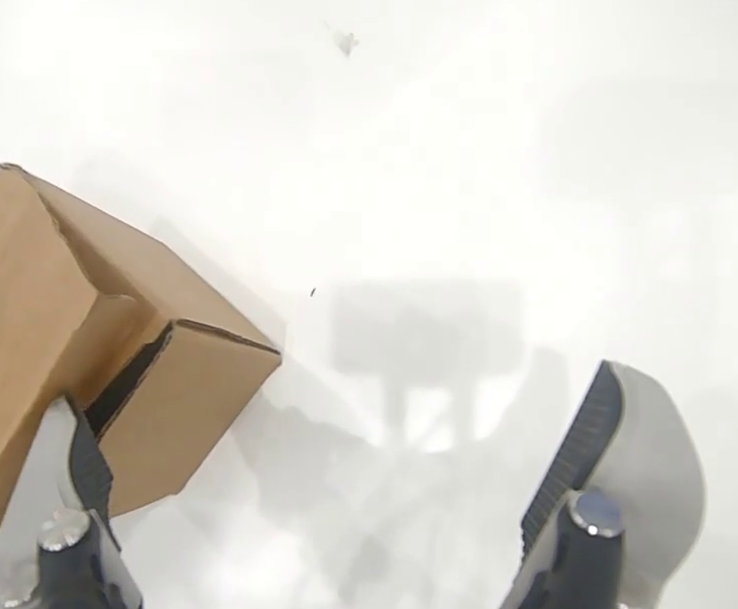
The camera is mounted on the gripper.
[INFO] estimated depth of the surface at (626,316): 7.0 inches
[INFO] nearest pick (the surface at (616,425), the surface at (721,326)): the surface at (616,425)
[INFO] the surface at (330,324) depth from viewpoint: 7.6 inches
[INFO] depth reading for the surface at (504,420): 7.0 inches
[INFO] the surface at (677,322) z distance from camera: 6.9 inches
